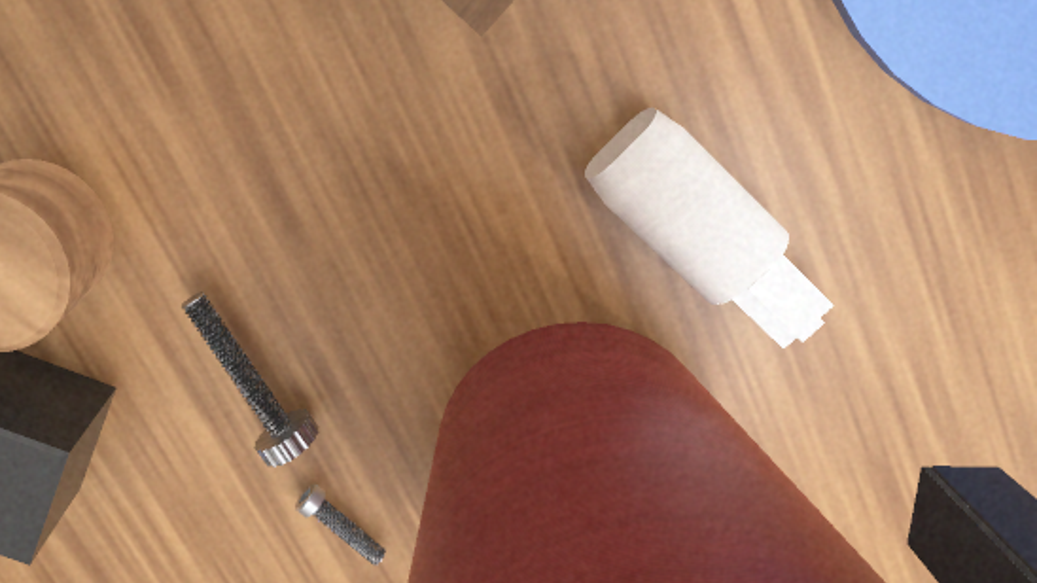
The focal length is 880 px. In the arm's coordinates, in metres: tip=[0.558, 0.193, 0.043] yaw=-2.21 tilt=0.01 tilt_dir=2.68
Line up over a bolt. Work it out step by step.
Bolt: at (252, 385)
Going straight down, the gripper lands at: (431, 259)
Gap right in the picture ≈ -0.032 m
Gap up in the picture ≈ -0.022 m
Picture right, in the arm's axes = (cos(yaw), sin(yaw)) = (cos(-2.21), sin(-2.21)) = (-0.597, -0.803)
Picture up, in the arm's axes = (-sin(yaw), cos(yaw)) = (0.803, -0.597)
Move = gap right × picture right + gap up × picture up = -0.032 × (-0.597, -0.803) + (-0.022) × (0.803, -0.597) = (0.001, 0.039) m
Goal = tip + move = (0.558, 0.193) + (0.001, 0.039) = (0.559, 0.232) m
Distance to move = √(0.001² + 0.039²) = 0.039 m
Lined up before the move (within 0.02 m)? 0.039 ≥ 0.02, so no
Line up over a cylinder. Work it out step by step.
Cylinder: at (2, 254)
Going straight down, the gripper lands at: (431, 259)
Gap right in the picture ≈ -0.068 m
Gap up in the picture ≈ 0.007 m
Picture right, in the arm's axes = (cos(yaw), sin(yaw)) = (cos(-2.21), sin(-2.21)) = (-0.597, -0.803)
Picture up, in the arm's axes = (-sin(yaw), cos(yaw)) = (0.803, -0.597)
Move = gap right × picture right + gap up × picture up = -0.068 × (-0.597, -0.803) + 0.007 × (0.803, -0.597) = (0.046, 0.050) m
Goal = tip + move = (0.558, 0.193) + (0.046, 0.050) = (0.604, 0.243) m
Distance to move = √(0.046² + 0.050²) = 0.068 m
Lined up before the move (within 0.02 m)? 0.068 ≥ 0.02, so no
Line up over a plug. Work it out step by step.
Plug: at (704, 226)
Going straight down, the gripper lands at: (431, 259)
Gap right in the picture ≈ 0.047 m
Gap up in the picture ≈ 0.011 m
Picture right, in the arm's axes = (cos(yaw), sin(yaw)) = (cos(-2.21), sin(-2.21)) = (-0.597, -0.803)
Picture up, in the arm's axes = (-sin(yaw), cos(yaw)) = (0.803, -0.597)
Move = gap right × picture right + gap up × picture up = 0.047 × (-0.597, -0.803) + 0.011 × (0.803, -0.597) = (-0.019, -0.044) m
Goal = tip + move = (0.558, 0.193) + (-0.019, -0.044) = (0.539, 0.149) m
Distance to move = √((-0.019)² + (-0.044)²) = 0.048 m
Lined up before the move (within 0.02 m)? 0.048 ≥ 0.02, so no
